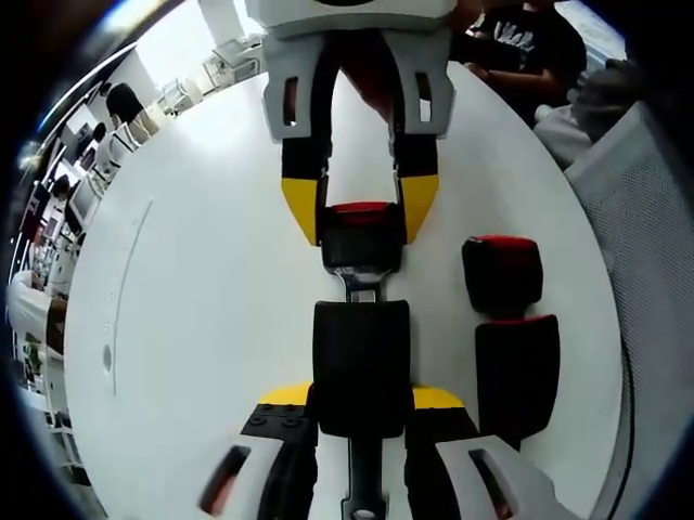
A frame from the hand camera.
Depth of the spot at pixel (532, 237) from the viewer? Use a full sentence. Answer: Looking through the camera, the spot at pixel (532, 237) is about 14.7cm away.
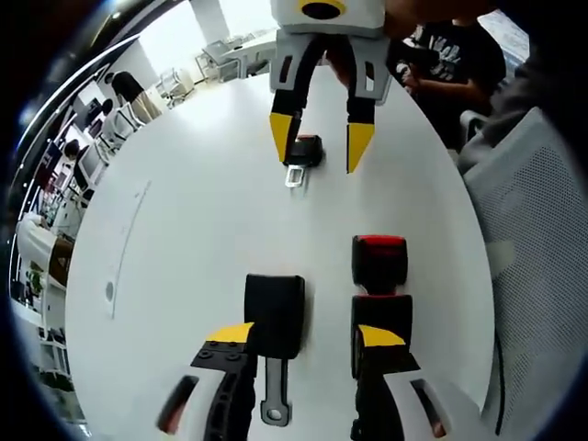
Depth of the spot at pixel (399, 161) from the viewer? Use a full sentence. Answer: Looking through the camera, the spot at pixel (399, 161) is about 22.6cm away.
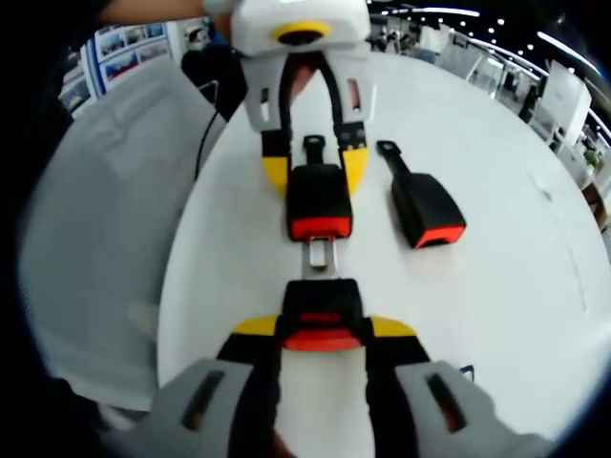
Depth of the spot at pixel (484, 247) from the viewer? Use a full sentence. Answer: Looking through the camera, the spot at pixel (484, 247) is about 15.1cm away.
